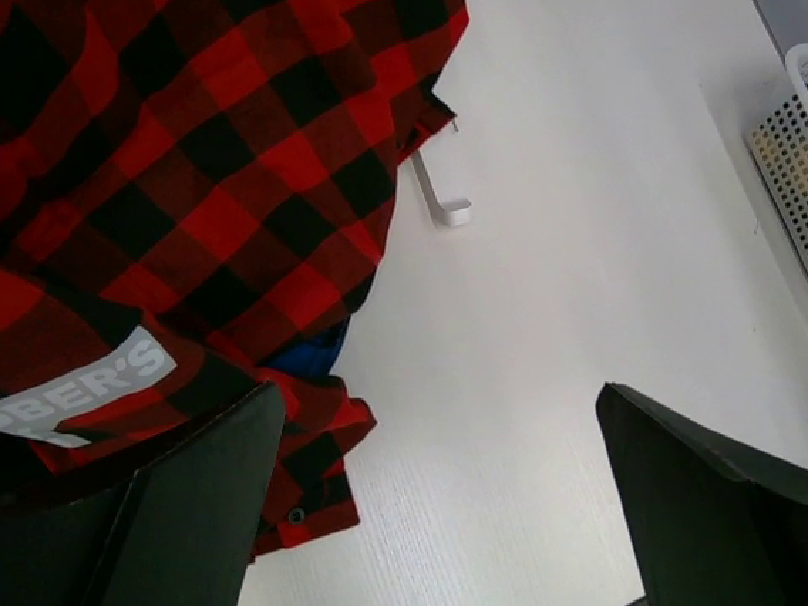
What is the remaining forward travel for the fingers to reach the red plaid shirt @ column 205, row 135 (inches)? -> Roughly 10.6 inches ahead of the tips.
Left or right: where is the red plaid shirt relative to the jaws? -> It's left for the red plaid shirt.
